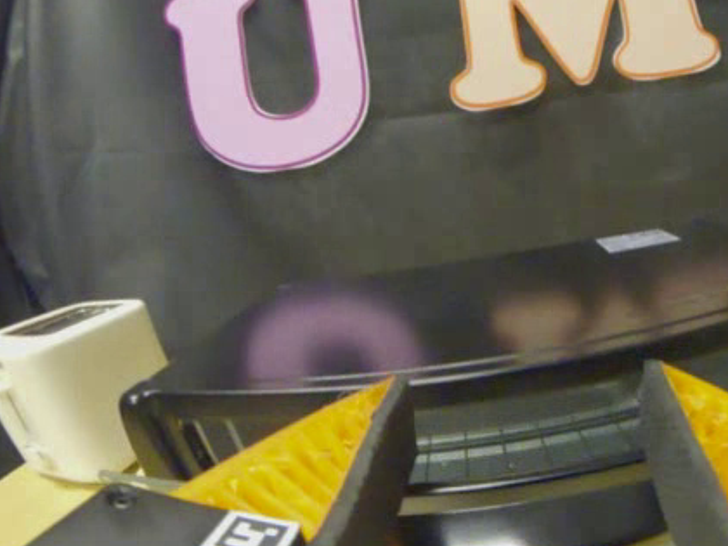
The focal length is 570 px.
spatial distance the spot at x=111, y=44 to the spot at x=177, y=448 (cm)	74.5
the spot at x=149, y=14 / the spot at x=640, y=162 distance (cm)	72.6
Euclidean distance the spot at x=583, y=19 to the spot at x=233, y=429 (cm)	65.7
